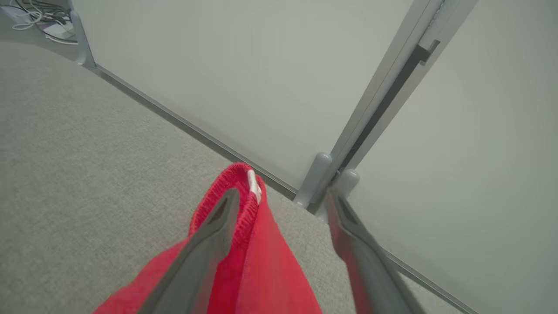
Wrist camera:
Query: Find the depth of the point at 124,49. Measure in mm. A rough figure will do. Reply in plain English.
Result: From the viewpoint of this photo, the point at 124,49 is 650 millimeters away.
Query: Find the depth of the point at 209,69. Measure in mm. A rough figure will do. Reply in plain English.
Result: From the viewpoint of this photo, the point at 209,69 is 524 millimeters away.
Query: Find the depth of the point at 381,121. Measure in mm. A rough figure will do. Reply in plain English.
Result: From the viewpoint of this photo, the point at 381,121 is 387 millimeters away.
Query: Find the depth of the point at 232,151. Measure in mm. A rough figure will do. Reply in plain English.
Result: From the viewpoint of this photo, the point at 232,151 is 639 millimeters away.
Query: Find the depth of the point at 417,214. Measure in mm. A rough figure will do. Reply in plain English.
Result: From the viewpoint of this photo, the point at 417,214 is 438 millimeters away.
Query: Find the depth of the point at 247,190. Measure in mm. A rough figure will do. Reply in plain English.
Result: From the viewpoint of this photo, the point at 247,190 is 169 millimeters away.
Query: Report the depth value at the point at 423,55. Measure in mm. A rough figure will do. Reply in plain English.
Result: The point at 423,55 sits 311 millimeters from the camera.
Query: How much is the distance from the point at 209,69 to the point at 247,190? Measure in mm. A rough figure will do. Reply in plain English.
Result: The actual distance between the point at 209,69 and the point at 247,190 is close to 470 millimeters.
